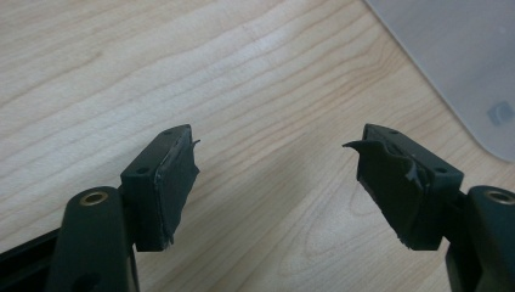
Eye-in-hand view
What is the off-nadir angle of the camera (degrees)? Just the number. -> 17
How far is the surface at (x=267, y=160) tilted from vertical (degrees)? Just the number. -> 90
